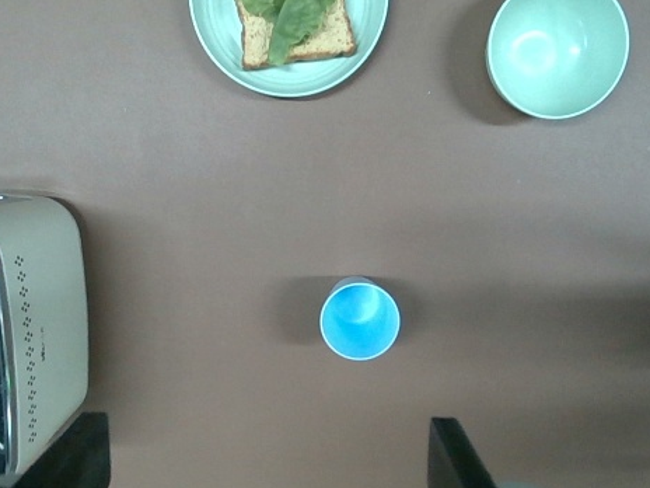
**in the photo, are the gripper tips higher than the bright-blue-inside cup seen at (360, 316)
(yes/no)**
No.

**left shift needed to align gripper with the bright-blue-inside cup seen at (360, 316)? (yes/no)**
no

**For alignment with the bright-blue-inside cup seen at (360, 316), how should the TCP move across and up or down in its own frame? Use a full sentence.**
To center the bright-blue-inside cup seen at (360, 316) on the tool axis, the gripper moves 2.8 in right and 2.3 in down.

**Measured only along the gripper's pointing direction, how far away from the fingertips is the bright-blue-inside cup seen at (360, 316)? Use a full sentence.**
The along-axis distance from the fingertips to the bright-blue-inside cup seen at (360, 316) works out to 16.9 in.

